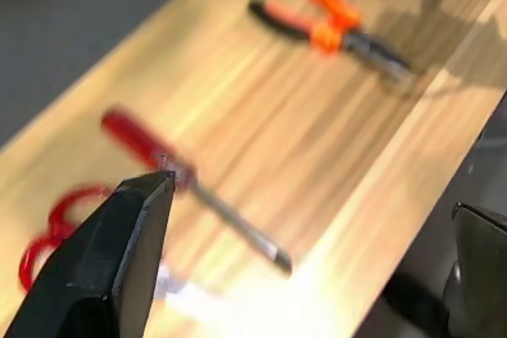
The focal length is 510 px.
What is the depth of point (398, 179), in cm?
35.5
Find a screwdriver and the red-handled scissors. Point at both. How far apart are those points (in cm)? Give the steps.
Screwdriver: pixel (149, 148), depth ≈ 37.1 cm
Red-handled scissors: pixel (63, 222), depth ≈ 34.7 cm
Gap in the image plane ≈ 7.4 cm
Depth gap = 37.1 − 34.7 = 2.4 cm
Total distance = √(gap in the image plane² + depth gap²) = √(7.4² + 2.4²) = 7.8 cm
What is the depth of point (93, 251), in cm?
9.0
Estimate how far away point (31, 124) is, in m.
0.389
